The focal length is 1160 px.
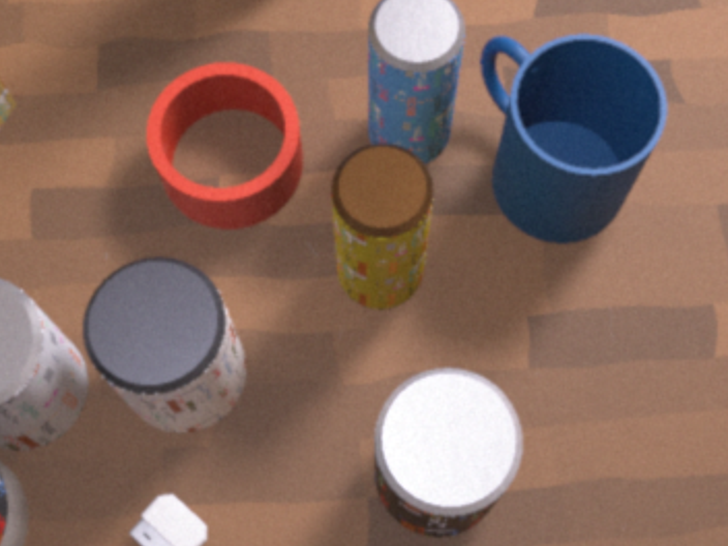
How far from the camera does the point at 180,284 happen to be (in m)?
0.602

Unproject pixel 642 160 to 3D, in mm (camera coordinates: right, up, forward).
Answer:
(152, 62, 629)

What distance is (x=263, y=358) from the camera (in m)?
0.702

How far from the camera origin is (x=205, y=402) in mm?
636

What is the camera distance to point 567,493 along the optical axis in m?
0.675

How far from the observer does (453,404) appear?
0.581 metres

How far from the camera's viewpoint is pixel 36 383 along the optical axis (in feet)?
1.976

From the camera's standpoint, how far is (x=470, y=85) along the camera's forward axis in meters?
0.761

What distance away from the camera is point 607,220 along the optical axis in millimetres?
708

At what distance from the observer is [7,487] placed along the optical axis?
0.644 meters

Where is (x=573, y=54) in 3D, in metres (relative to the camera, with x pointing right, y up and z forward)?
(0.122, 0.126, 0.665)

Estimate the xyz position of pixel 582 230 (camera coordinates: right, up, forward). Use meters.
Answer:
(0.134, 0.026, 0.705)
